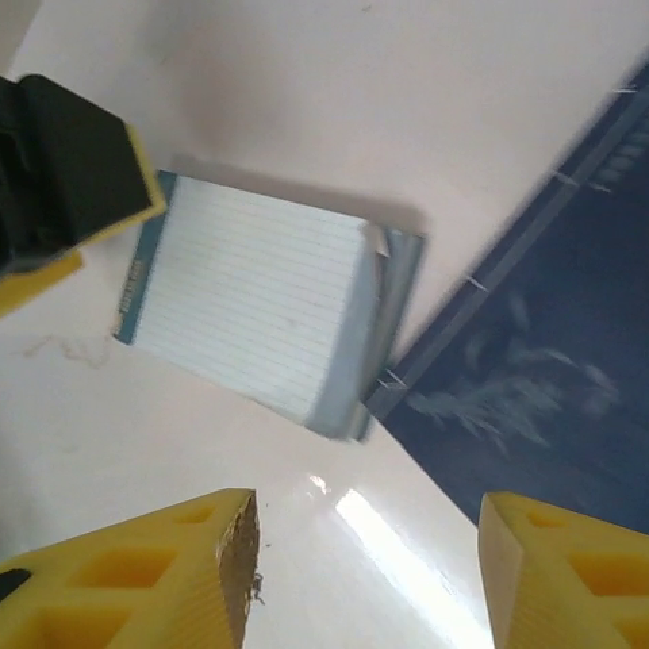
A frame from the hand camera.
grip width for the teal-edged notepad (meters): 0.089
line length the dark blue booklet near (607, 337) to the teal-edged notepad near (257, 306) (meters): 0.145
